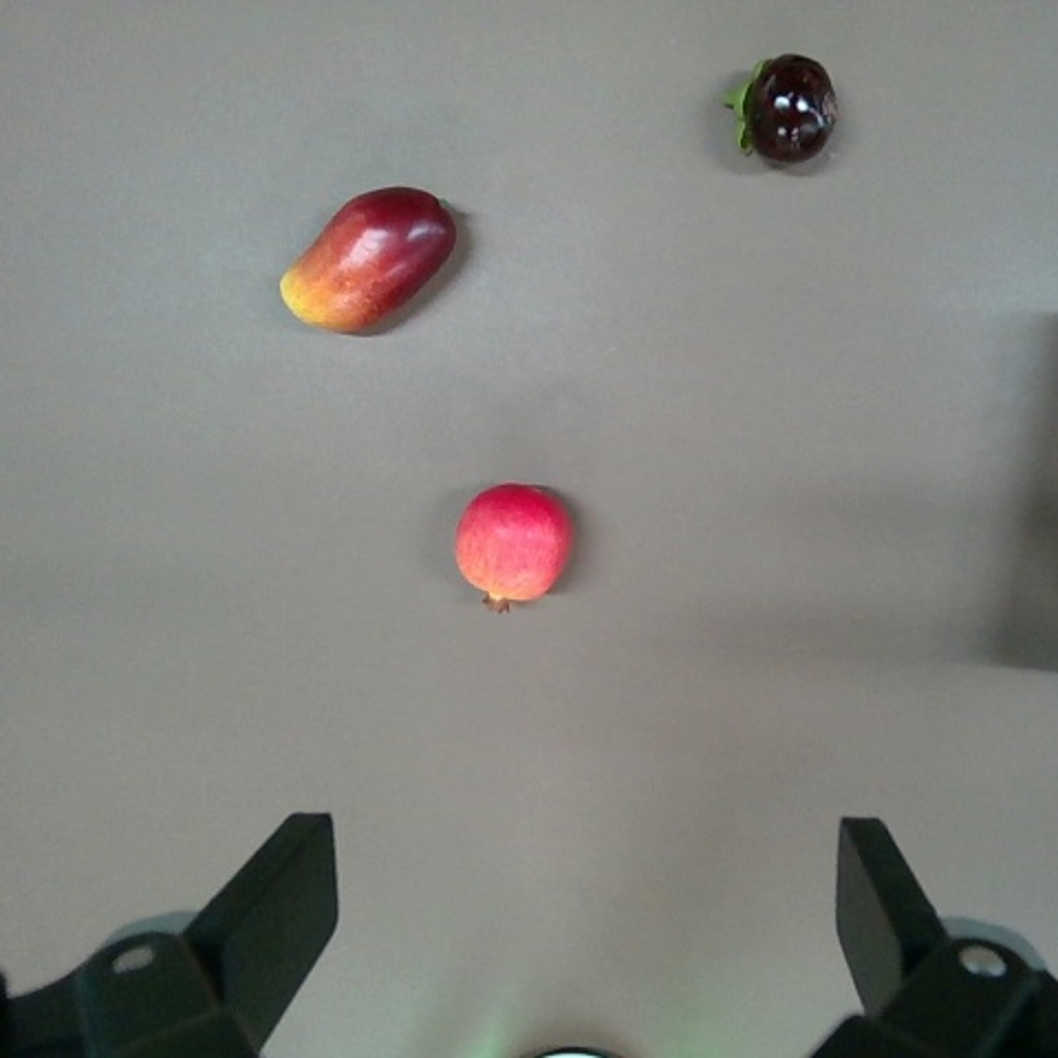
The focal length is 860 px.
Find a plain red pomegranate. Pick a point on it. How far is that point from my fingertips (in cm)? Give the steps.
Where the fingertips would meet: pixel (586, 861), depth ~ 16.4 cm
Plain red pomegranate: pixel (512, 530), depth ~ 55.4 cm
Ahead = object depth - fingertip depth = 55.4 - 16.4 = 39.0 cm
Right of the fingertips ~ -7.2 cm
Down from the fingertips ~ -6.8 cm
Total distance = sqrt(ahead**2 + right**2 + down**2) = sqrt(39.0**2 + (-7.2)**2 + (-6.8)**2) = 40.2 cm
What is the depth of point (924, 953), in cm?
11.4
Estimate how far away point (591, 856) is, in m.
0.667
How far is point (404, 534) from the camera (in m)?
0.621
